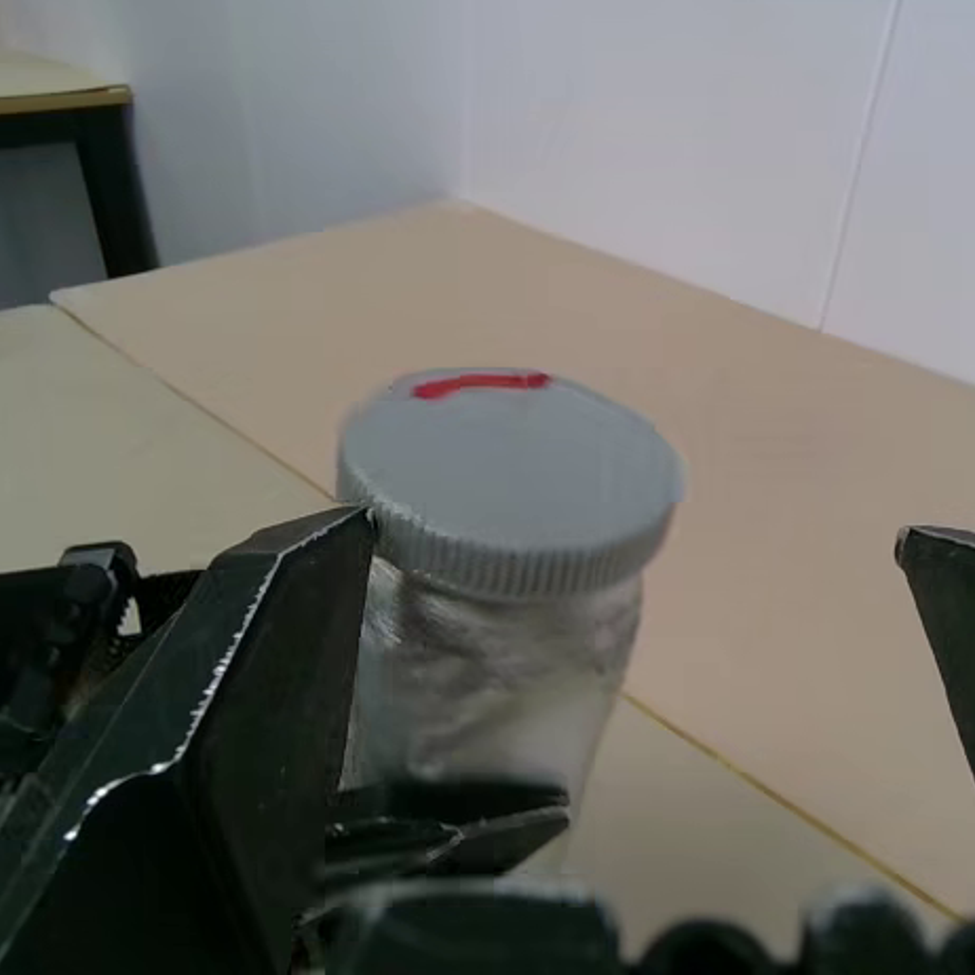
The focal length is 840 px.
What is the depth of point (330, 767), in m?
0.081
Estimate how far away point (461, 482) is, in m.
0.102
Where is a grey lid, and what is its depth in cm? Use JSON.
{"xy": [513, 484], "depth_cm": 10.3}
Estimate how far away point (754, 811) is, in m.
0.269
